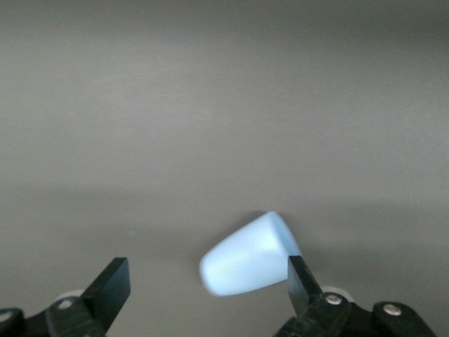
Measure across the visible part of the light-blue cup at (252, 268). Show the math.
True size ≈ 7.3 cm
Endpoints: (233, 233), (263, 287)
Size in the image = √((263 - 233)² + (287 - 233)²) = 62 px
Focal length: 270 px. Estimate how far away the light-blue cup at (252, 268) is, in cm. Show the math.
Distance = focal length · true size / size in the image = 270 · 7.3 / 62 = 31.8 cm
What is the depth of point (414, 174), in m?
0.331
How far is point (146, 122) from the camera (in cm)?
37.3
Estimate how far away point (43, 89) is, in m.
0.391
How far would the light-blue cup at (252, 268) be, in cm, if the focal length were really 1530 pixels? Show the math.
Distance = focal length · true size / size in the image = 1530 · 7.3 / 62 = 180.1 cm
